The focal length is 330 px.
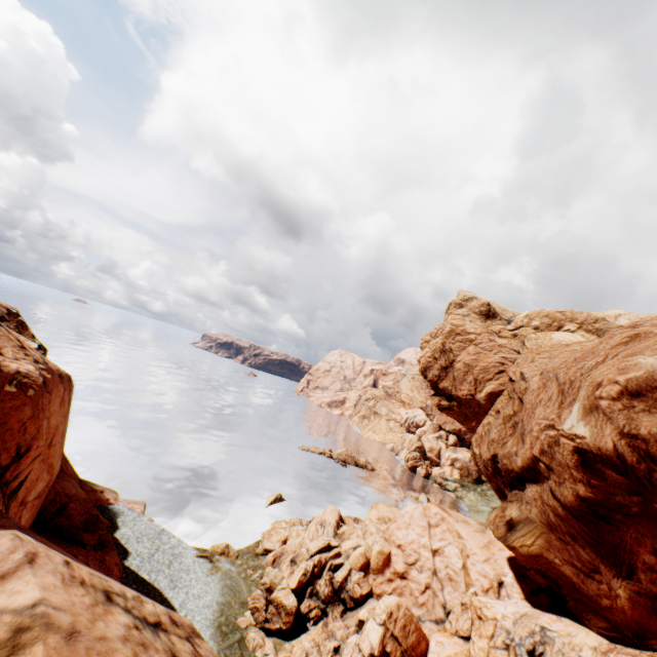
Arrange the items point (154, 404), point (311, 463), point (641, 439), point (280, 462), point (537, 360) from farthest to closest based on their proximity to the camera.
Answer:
point (154, 404)
point (311, 463)
point (280, 462)
point (537, 360)
point (641, 439)

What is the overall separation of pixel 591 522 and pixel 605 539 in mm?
878

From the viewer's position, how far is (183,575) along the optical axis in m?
24.6

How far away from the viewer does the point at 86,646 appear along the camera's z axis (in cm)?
358

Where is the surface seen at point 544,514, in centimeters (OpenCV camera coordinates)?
(1127, 971, 1712)

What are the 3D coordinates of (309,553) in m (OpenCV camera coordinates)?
(-1.55, 18.43, 26.88)

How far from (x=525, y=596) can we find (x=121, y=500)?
35137 mm

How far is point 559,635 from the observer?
16.2m

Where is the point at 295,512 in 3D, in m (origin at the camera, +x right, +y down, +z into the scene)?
(-4.26, 23.54, 41.97)

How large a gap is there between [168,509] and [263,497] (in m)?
12.7

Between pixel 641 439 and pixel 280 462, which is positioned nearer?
pixel 641 439

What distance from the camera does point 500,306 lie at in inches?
2712

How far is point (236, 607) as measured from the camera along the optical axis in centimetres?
2341

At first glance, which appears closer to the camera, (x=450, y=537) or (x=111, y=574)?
(x=111, y=574)

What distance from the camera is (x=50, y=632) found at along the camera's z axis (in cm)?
342

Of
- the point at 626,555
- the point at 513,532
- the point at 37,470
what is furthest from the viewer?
the point at 513,532

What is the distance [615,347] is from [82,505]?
33177 millimetres

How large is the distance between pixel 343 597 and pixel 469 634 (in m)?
9.14

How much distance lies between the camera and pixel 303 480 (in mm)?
53281

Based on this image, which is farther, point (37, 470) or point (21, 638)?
point (37, 470)

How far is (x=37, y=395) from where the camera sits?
472 inches

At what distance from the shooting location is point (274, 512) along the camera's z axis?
40.3m

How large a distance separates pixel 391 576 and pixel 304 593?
689cm
